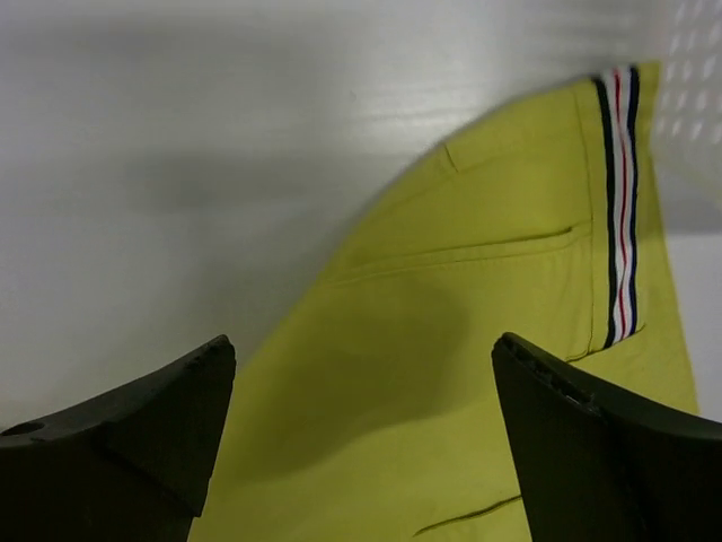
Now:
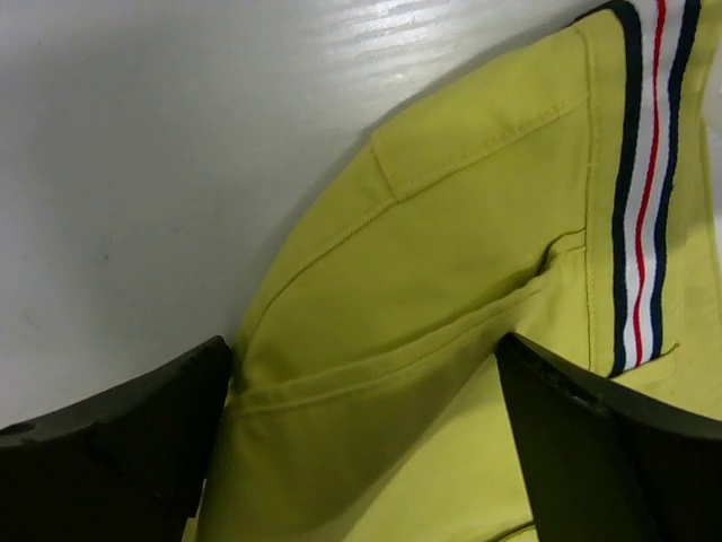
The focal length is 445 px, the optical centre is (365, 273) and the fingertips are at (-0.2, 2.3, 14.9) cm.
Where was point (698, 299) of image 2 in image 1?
[658, 297]
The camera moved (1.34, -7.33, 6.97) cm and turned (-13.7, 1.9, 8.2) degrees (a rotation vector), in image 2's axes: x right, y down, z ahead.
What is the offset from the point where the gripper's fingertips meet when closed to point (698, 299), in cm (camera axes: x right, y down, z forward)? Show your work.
Match in image 1: (658, 297)
Lens distortion: small
With the camera's turn undone = (658, 297) rotated by (13.7, -1.9, -8.2) degrees = (638, 149)
Shift in y = 149 - 299 = -150 px
Pixels from centre = 149 - 273 = -124 px
Depth = (focal length × move down - pixels from centre × move ahead) / shift = (445 × (-7.33) - (-124) × 6.97) / (-150) = (-3261.85 - (-864.28)) / (-150) = -2397.57 / (-150) = 16.0 cm
Right of the camera ≈ 12.2 cm
Down from the camera ≈ 1.0 cm
Offset = (right, down, depth) - fingertips = (12.2, 1.0, 16.0) - (-0.2, 2.3, 14.9) = (12.4, -1.3, 1.1) cm
Would the fingertips close on that exact spot? no
